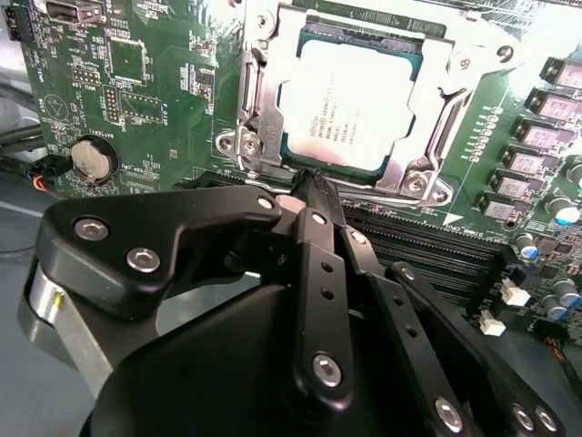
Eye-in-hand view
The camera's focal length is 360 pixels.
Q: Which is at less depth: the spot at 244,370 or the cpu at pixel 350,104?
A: the spot at 244,370
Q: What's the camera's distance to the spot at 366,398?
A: 0.071m
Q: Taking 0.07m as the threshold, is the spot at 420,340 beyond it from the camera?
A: yes
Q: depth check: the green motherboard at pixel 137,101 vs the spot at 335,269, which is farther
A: the green motherboard at pixel 137,101
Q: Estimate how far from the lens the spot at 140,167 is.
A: 0.177m
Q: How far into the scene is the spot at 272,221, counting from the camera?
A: 0.111m
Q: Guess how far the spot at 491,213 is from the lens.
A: 0.144m
